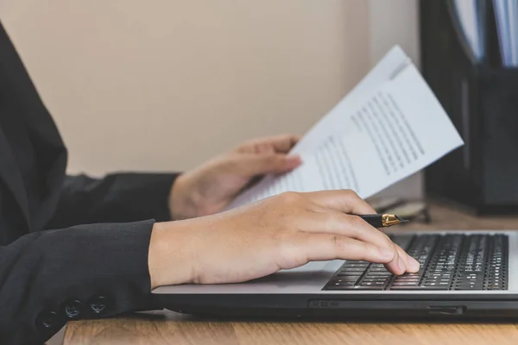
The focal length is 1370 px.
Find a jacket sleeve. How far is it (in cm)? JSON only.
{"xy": [113, 199], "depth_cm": 140.1}
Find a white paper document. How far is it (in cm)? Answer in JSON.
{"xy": [369, 136], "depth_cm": 122.0}
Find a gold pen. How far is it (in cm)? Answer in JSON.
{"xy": [382, 220], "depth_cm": 101.2}
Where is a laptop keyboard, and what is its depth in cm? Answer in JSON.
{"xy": [434, 266], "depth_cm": 102.1}
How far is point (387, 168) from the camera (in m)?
1.145
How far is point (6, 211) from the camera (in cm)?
115.9
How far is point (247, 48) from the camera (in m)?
1.616
